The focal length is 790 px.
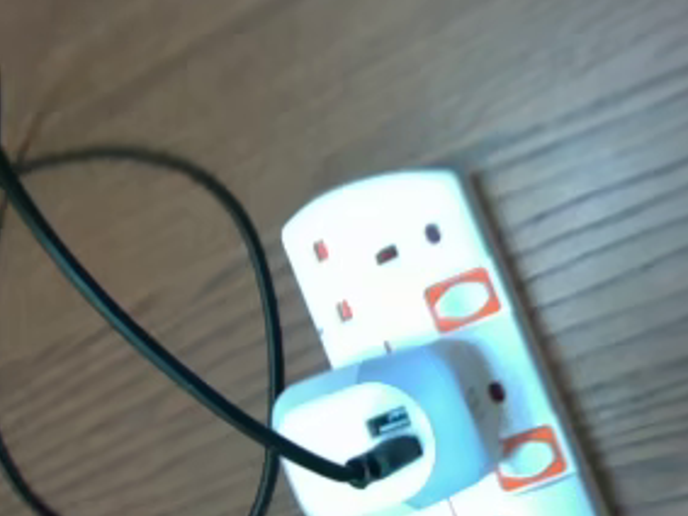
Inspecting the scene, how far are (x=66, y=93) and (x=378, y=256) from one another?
180 millimetres

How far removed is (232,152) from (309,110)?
0.04 metres

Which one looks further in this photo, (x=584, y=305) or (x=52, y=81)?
(x=52, y=81)

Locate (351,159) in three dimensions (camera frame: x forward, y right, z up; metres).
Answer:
(0.297, 0.003, 0.036)

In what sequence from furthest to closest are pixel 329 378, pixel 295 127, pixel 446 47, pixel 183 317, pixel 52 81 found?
pixel 52 81 → pixel 183 317 → pixel 295 127 → pixel 446 47 → pixel 329 378

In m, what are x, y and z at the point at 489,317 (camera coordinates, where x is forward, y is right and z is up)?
(0.253, 0.047, -0.019)

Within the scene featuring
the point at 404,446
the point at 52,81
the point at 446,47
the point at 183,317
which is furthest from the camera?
the point at 52,81

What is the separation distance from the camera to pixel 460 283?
0.26 meters

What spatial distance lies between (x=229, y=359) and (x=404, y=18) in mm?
149

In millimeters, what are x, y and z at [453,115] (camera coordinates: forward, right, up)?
(279, 38, 49)

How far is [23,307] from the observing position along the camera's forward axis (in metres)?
0.38

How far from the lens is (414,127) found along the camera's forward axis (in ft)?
0.94

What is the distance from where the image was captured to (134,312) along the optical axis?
345 mm

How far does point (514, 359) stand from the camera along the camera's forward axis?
0.821ft

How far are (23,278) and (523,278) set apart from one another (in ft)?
0.78

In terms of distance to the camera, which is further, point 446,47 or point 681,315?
point 446,47

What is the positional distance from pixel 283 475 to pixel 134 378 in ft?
0.27

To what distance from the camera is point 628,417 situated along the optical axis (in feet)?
0.84

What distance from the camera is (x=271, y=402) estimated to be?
31.0 centimetres

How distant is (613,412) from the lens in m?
0.26

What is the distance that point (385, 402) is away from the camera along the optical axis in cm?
22.9

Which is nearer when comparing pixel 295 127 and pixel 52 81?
pixel 295 127

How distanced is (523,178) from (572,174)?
16 mm
